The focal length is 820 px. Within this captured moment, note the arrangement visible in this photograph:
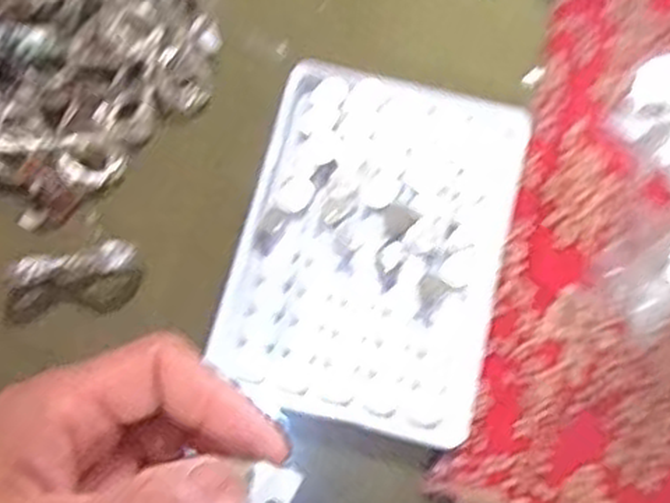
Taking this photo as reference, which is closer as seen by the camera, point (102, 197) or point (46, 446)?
point (46, 446)

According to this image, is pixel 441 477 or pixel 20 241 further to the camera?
pixel 20 241

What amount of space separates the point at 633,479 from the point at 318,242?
0.456ft

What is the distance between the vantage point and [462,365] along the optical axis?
0.950 feet

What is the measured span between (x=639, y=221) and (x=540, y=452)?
94 millimetres

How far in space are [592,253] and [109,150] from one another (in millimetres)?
187

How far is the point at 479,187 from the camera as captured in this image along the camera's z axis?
11.97 inches

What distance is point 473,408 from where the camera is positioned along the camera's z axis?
0.286m

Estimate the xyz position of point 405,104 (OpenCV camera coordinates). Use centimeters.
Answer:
(2.7, -5.7, 31.6)

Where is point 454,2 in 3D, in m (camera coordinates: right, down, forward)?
(0.051, -0.107, 0.349)

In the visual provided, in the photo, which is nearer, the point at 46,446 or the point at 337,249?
the point at 46,446

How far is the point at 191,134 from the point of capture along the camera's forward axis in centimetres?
32.4

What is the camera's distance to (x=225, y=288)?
0.299 m

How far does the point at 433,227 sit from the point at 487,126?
0.152ft

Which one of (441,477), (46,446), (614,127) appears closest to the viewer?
(46,446)

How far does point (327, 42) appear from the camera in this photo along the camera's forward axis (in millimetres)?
345

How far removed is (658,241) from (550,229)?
0.133ft

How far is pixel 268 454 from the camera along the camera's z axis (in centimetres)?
23.8

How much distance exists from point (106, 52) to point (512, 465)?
0.716 feet

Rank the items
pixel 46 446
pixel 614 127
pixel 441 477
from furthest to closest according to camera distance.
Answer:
pixel 614 127
pixel 441 477
pixel 46 446

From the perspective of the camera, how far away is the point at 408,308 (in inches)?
11.70

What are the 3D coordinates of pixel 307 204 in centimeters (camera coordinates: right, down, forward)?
(-1.0, -1.8, 30.8)

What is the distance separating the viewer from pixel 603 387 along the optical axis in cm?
28.9
